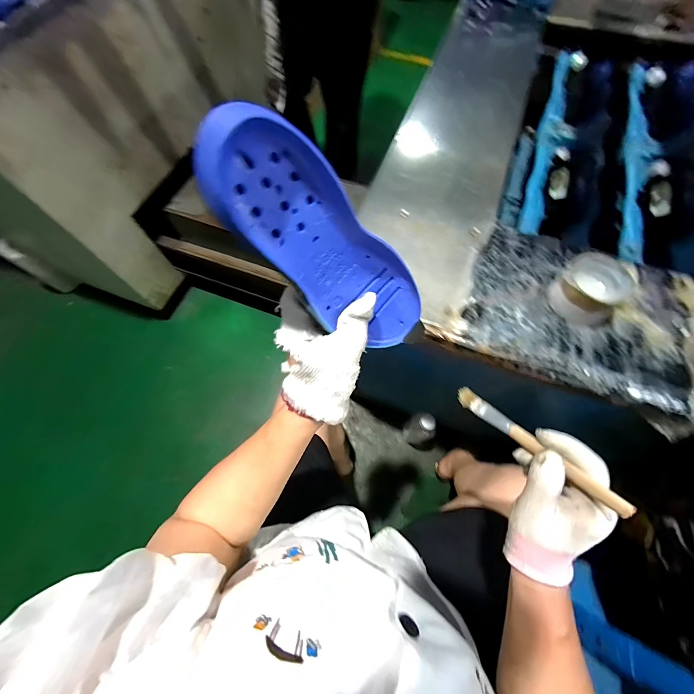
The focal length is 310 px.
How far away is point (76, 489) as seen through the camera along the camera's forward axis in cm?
121.1

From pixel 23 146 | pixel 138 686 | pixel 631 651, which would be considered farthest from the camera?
pixel 23 146

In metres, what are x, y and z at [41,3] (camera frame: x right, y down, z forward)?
(-0.555, -0.626, 0.560)

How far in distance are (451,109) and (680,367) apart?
0.600 m

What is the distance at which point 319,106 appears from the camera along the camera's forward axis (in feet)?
3.290

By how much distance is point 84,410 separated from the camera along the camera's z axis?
111.8cm

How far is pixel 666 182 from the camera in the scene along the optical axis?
523 millimetres

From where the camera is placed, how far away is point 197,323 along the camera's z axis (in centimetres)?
130.7

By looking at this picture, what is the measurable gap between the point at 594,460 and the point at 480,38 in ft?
3.619

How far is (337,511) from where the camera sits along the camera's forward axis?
413mm

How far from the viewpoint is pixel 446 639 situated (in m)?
0.242

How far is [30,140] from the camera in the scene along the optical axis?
62.2 centimetres

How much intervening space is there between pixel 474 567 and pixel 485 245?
0.487 meters

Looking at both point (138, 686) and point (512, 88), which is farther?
point (512, 88)

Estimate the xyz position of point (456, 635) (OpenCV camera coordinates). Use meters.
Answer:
(0.091, 0.239, 0.255)

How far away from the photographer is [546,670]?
252mm

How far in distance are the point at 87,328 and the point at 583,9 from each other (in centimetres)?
153.0

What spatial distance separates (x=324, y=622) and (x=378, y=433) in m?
0.797

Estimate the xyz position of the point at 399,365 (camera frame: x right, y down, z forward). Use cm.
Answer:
(17.2, 5.9, 100.6)

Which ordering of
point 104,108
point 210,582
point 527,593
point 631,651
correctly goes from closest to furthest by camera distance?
1. point 210,582
2. point 527,593
3. point 631,651
4. point 104,108

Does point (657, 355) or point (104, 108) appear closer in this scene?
point (657, 355)

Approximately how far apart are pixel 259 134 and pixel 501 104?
67.9cm

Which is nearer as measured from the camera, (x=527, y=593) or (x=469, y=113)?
(x=527, y=593)
